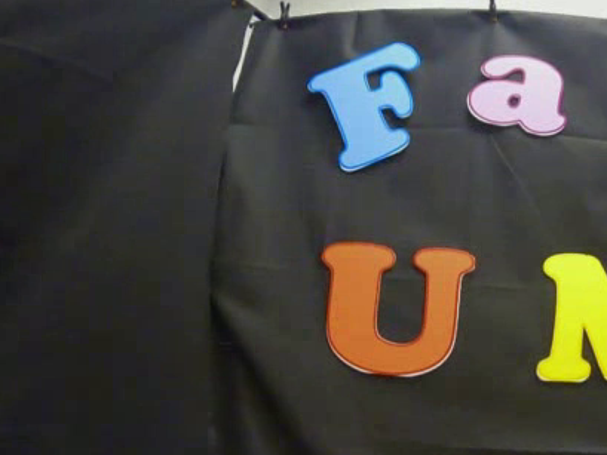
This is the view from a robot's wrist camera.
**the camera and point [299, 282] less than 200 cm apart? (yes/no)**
yes

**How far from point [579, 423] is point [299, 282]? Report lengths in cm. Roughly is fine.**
around 71 cm

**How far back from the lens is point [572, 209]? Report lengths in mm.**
around 893 mm

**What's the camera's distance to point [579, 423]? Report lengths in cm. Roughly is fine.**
around 76 cm

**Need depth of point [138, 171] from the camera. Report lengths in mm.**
around 965 mm

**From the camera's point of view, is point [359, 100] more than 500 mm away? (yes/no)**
yes

